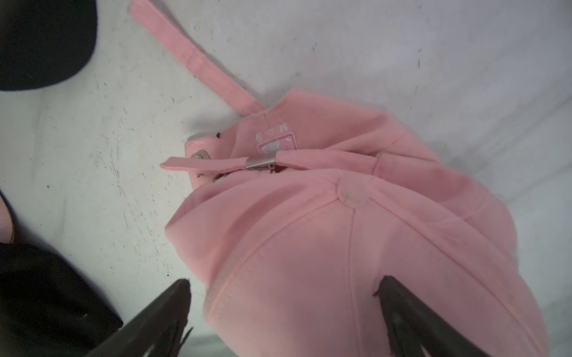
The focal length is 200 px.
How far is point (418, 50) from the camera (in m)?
0.122
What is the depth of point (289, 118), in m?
0.140
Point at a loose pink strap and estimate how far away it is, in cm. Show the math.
Pixel: (191, 58)
Opposite edges: (186, 67), (202, 50)
Size in the image = sqrt((202 - 186)^2 + (67 - 50)^2) = 23 px
Physical size: about 1.8 cm
Distance from the camera = focal length * physical size / size in the image = 200 * 1.8 / 23 = 15.7 cm
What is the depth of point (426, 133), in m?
0.132
